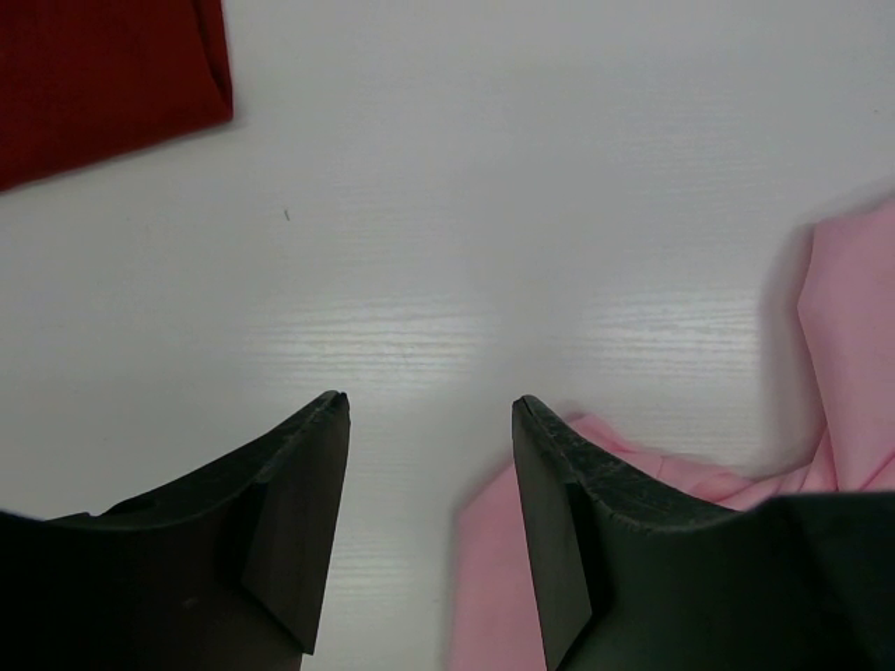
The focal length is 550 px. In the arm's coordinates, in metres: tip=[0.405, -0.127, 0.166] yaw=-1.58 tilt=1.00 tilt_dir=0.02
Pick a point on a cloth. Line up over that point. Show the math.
Cloth: pixel (104, 77)
Going straight down, the gripper lands at: (453, 402)
Offset right in the picture ≈ -0.186 m
Offset up in the picture ≈ 0.175 m
Picture right, in the arm's axes = (cos(yaw), sin(yaw)) = (cos(-1.58), sin(-1.58)) = (-0.009, -1.000)
Picture up, in the arm's axes = (-sin(yaw), cos(yaw)) = (1.000, -0.009)
Move = offset right × picture right + offset up × picture up = -0.186 × (-0.009, -1.000) + 0.175 × (1.000, -0.009) = (0.177, 0.184) m
Goal = tip + move = (0.405, -0.127) + (0.177, 0.184) = (0.582, 0.057) m
Distance to move = √(0.177² + 0.184²) = 0.255 m
Lined up before moving (within 0.02 m)? 0.255 ≥ 0.02, so no
